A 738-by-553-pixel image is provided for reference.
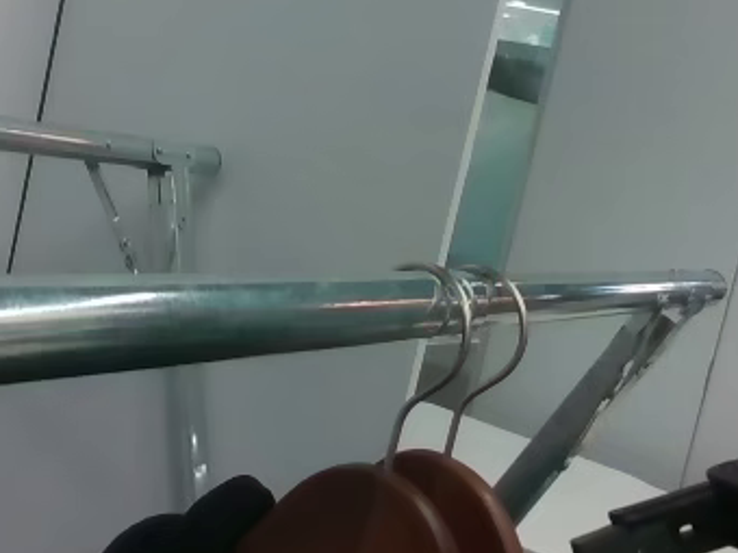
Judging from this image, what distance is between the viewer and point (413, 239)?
1054 mm

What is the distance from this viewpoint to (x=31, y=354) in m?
0.311

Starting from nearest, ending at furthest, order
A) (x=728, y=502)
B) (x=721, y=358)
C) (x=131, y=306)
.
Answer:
(x=131, y=306)
(x=728, y=502)
(x=721, y=358)

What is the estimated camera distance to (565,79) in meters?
2.346

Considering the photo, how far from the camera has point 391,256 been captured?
106.2 centimetres

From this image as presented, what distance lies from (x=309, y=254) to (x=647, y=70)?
133.3 centimetres

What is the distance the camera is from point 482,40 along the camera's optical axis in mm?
1019

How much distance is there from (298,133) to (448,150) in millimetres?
129

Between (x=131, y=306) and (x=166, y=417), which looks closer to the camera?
(x=131, y=306)

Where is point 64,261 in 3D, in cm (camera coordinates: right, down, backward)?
(-27.4, -1.3, -117.9)

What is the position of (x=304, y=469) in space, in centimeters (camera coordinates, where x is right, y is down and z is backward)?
(-5.3, 15.8, -109.3)

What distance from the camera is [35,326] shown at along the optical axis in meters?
0.312

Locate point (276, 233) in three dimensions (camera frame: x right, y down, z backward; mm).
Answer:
(-76, -36, -1098)

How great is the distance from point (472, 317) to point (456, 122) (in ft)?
1.725

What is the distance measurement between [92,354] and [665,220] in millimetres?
2022

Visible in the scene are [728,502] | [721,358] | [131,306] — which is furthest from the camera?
[721,358]

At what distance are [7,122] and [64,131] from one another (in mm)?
57

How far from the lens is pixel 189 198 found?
1082mm

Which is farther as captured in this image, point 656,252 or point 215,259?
point 656,252

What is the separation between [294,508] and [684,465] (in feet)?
6.006

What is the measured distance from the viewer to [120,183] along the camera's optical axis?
1.109 meters

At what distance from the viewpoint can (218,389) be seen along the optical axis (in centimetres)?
112.3

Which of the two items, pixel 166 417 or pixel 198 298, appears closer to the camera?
pixel 198 298
